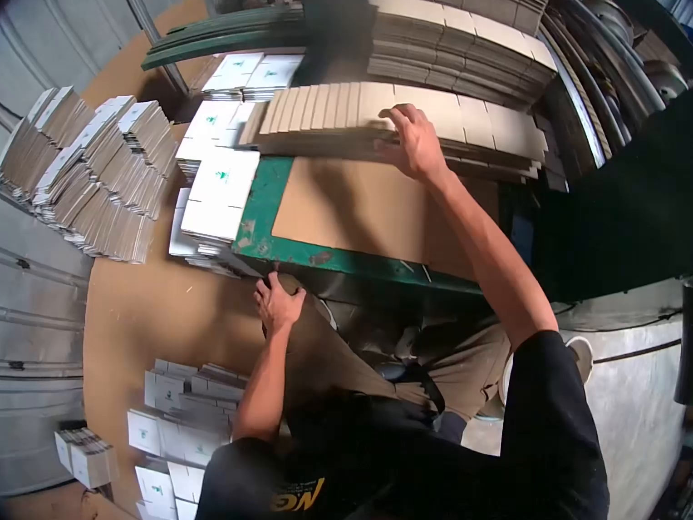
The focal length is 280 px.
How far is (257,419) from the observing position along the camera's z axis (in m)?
0.355

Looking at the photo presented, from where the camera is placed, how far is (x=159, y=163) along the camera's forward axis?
1151 millimetres

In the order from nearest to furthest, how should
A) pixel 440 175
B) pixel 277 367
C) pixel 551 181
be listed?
pixel 440 175
pixel 277 367
pixel 551 181

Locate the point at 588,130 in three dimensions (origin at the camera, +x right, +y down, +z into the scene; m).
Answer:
(0.615, -0.331, 0.448)

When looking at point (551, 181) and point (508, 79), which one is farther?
point (551, 181)

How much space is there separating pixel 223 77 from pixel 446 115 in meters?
0.735

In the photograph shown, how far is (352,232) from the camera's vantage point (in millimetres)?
587

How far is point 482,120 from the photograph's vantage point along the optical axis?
50.8cm

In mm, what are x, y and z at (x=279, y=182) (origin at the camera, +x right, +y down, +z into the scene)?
(-159, -182, 627)

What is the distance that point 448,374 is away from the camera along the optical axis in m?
0.593

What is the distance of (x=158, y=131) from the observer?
114.3 cm

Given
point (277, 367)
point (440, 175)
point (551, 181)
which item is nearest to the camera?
point (440, 175)

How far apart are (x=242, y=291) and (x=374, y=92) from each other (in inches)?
35.86

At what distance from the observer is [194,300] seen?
1.062 m

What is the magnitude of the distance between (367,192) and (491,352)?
50.2cm

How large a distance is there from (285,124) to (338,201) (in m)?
0.206

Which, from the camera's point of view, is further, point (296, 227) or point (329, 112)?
point (296, 227)

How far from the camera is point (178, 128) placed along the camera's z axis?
4.234 feet

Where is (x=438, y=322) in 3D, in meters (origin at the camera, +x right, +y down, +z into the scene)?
(0.398, 0.270, 1.135)

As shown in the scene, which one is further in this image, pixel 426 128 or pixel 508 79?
pixel 508 79

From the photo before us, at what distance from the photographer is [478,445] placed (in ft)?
1.714

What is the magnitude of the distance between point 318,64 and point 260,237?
59.7 centimetres

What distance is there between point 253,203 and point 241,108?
0.378m
